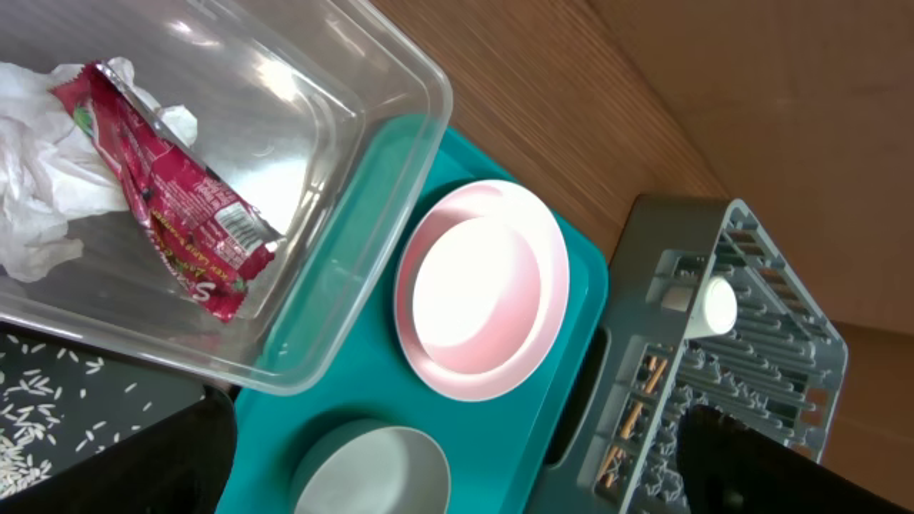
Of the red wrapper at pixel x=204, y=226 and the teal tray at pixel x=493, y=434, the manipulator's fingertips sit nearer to the red wrapper.
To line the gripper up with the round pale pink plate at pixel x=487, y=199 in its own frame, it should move 0.024 m right and 0.053 m down.
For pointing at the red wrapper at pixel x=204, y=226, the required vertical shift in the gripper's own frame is down.
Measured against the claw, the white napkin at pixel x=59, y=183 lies left.
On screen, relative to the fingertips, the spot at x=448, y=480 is lower.
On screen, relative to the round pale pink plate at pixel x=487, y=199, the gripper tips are lower.
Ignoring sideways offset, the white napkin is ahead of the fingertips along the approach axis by 0.137 m.
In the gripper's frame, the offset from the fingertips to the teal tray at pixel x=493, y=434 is 0.032 m right, 0.269 m down and 0.248 m forward.
